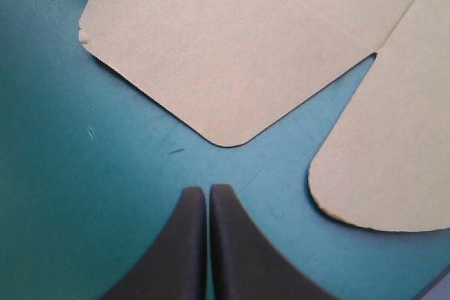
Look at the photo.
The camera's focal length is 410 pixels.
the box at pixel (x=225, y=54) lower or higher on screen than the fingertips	higher
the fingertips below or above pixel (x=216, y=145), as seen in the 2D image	below
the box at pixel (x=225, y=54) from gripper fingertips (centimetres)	15
